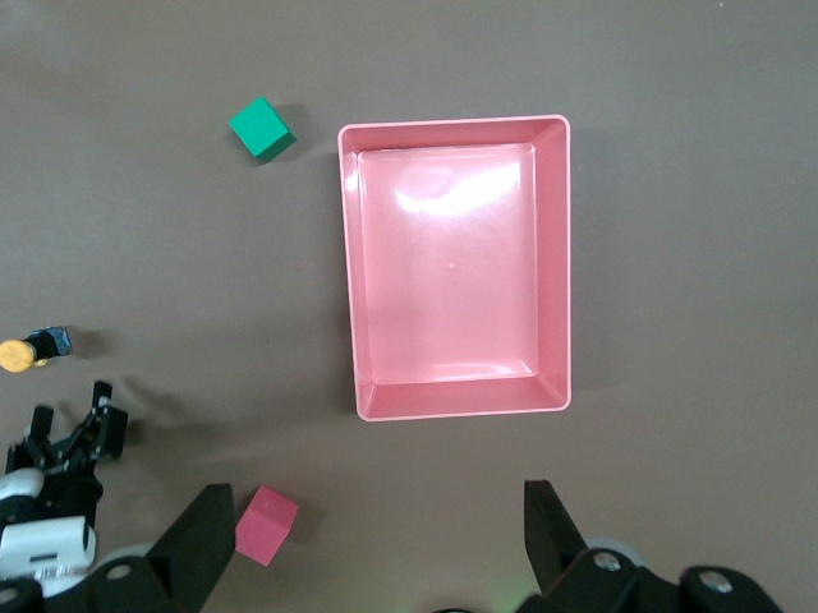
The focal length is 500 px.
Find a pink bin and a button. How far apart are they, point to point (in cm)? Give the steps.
Pink bin: pixel (354, 268), depth ≈ 58.1 cm
Button: pixel (26, 351), depth ≈ 55.9 cm
Difference in the image plane ≈ 38.6 cm
Depth difference = 58.1 − 55.9 = 2.2 cm
Total distance = √(difference in the image plane² + depth difference²) = √(38.6² + 2.2²) = 38.7 cm
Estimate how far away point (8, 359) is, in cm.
55.9
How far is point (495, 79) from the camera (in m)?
0.592
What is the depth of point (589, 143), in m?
0.606
